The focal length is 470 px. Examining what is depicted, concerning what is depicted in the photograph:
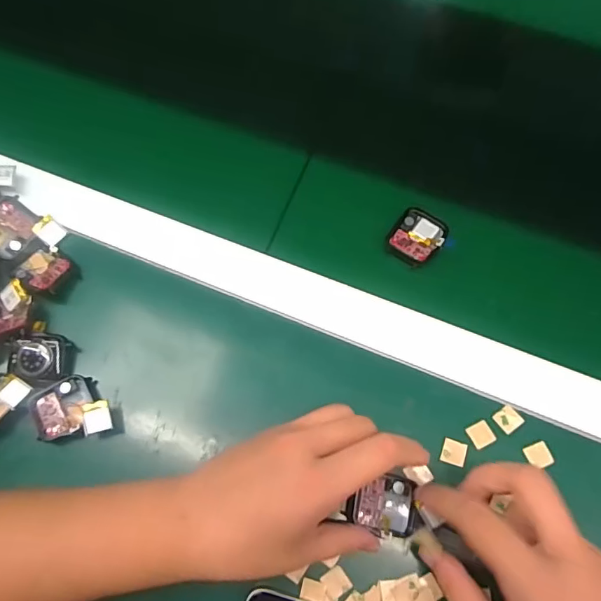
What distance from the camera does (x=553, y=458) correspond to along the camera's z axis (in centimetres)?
32.3

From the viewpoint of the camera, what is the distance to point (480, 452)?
323mm

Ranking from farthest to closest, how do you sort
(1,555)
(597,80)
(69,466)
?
(597,80) > (69,466) > (1,555)

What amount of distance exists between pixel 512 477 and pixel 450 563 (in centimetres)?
6.5

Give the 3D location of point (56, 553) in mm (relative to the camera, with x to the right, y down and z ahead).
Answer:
(-132, 137, 236)

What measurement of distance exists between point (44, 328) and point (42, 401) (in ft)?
0.191

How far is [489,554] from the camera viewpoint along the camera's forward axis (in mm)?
243

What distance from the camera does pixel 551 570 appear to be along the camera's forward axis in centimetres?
23.1

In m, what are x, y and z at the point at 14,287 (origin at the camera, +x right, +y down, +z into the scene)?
(-0.209, -0.009, 0.332)

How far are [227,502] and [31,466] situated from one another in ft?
0.526

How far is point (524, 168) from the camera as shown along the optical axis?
68.7 centimetres

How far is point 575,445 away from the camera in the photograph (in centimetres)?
32.4

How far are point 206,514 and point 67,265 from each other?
0.222 meters

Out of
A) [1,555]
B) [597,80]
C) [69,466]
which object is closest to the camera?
[1,555]

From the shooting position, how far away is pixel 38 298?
0.334m

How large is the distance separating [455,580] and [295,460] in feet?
0.399

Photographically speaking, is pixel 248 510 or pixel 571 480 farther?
pixel 571 480

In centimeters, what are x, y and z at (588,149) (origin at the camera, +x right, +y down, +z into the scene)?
(35.2, -18.2, 63.8)

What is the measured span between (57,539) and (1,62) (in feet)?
1.933

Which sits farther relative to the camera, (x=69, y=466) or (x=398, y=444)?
(x=69, y=466)

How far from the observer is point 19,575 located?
9.18 inches

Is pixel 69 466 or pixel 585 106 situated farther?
pixel 585 106

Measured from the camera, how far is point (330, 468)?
0.249 m
